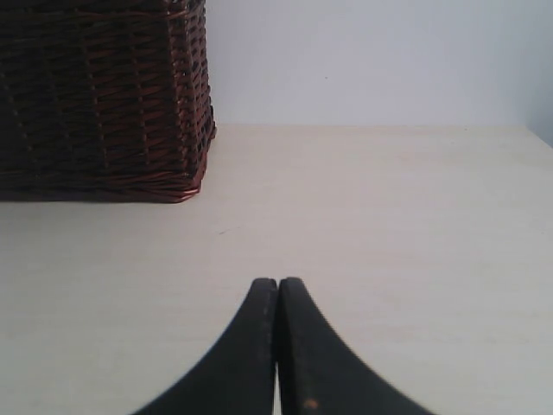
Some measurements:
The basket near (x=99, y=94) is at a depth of 44.1 cm.
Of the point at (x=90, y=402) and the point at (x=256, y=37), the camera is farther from the point at (x=256, y=37).
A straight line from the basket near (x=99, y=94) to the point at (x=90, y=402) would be 29.1 cm long.
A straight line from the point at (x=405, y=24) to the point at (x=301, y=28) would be 15.0 cm long.
